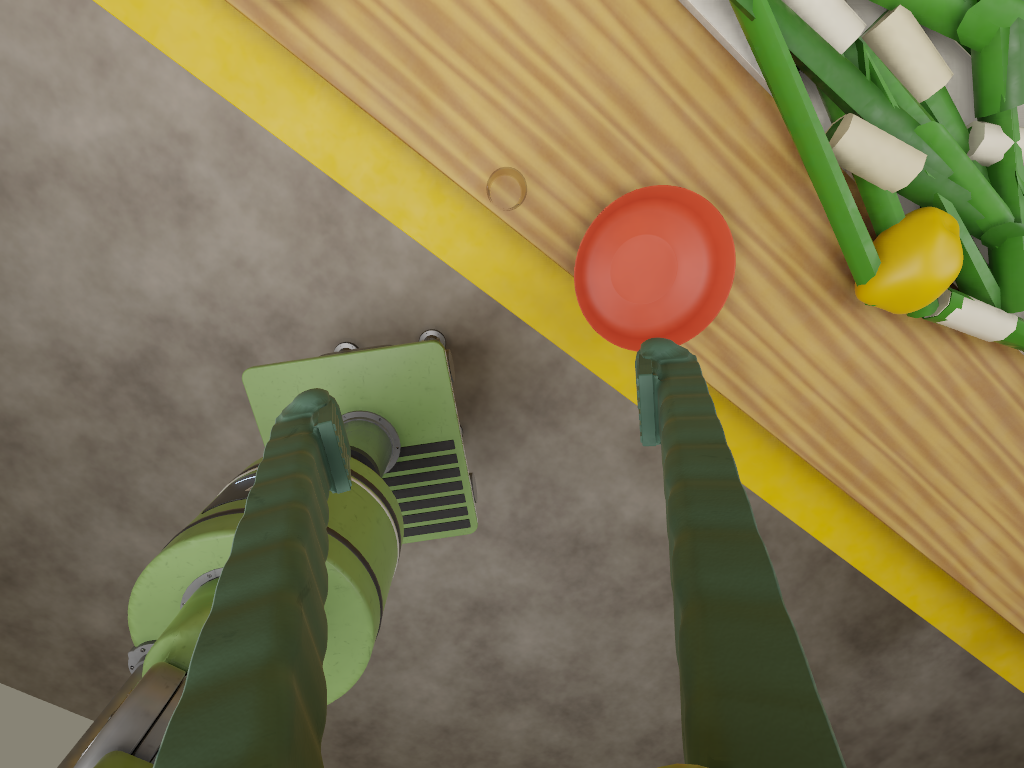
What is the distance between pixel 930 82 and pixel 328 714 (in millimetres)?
2956

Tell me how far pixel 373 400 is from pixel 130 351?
109.9 centimetres

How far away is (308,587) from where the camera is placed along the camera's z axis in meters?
0.109

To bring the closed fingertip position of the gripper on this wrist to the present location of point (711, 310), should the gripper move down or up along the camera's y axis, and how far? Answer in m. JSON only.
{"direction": "up", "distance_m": 0.131}

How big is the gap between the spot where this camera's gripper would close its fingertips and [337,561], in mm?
539

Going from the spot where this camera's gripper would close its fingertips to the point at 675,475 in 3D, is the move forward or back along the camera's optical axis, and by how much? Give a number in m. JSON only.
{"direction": "back", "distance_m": 0.111}

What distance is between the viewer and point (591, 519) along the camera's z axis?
1980 millimetres

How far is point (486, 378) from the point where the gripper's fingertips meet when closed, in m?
1.535

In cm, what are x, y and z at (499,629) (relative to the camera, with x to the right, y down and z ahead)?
(-5.7, 111.2, 214.2)

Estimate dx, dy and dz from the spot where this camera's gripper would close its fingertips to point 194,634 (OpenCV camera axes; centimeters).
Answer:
(-36.3, 28.6, 32.4)

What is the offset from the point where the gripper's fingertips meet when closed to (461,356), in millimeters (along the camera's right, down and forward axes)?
(-175, -110, 1502)

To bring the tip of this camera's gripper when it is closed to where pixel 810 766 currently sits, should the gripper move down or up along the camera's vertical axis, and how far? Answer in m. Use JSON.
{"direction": "down", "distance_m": 0.036}

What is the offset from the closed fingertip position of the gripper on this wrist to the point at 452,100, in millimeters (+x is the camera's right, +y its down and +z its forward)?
(-80, -442, 489)

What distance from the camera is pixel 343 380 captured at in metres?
1.210

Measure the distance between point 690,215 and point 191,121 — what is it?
1555 mm

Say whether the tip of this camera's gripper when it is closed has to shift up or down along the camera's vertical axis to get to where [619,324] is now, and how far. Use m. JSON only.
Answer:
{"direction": "up", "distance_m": 0.112}

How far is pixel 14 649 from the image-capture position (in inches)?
81.12

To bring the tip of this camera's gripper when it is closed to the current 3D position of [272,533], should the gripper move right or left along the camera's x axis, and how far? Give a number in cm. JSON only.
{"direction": "left", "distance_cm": 5.1}

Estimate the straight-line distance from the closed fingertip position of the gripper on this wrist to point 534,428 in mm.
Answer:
1616

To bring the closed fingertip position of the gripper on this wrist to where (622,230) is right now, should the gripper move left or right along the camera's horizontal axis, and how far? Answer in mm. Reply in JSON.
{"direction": "right", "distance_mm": 193}
